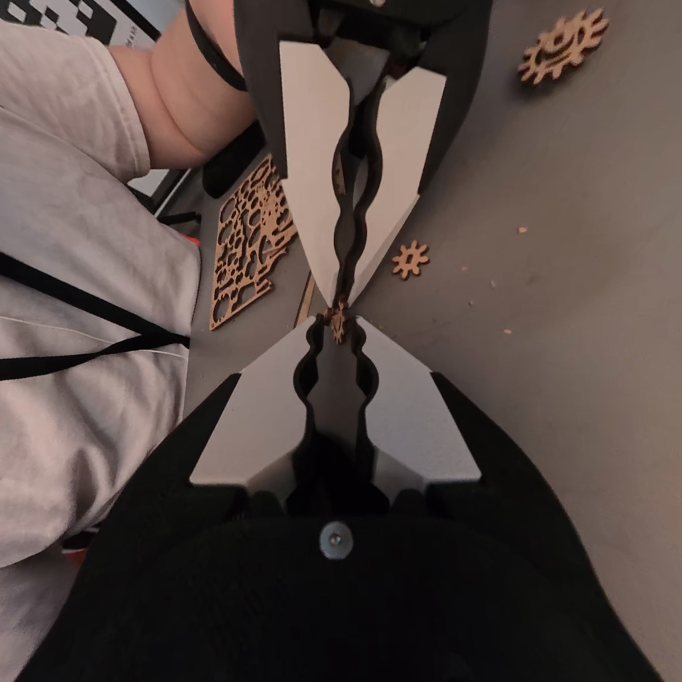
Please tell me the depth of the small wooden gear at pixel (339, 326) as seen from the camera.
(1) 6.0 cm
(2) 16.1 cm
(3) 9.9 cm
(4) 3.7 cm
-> 2
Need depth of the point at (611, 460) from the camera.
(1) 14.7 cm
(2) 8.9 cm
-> 2
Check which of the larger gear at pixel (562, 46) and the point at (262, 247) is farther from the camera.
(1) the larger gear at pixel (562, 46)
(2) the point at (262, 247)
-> 2
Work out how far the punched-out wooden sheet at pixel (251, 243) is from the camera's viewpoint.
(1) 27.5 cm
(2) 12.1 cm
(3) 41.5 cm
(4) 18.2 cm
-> 1
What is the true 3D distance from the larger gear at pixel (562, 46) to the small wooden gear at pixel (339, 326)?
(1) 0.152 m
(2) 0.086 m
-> 1
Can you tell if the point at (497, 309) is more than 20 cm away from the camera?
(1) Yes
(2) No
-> 2
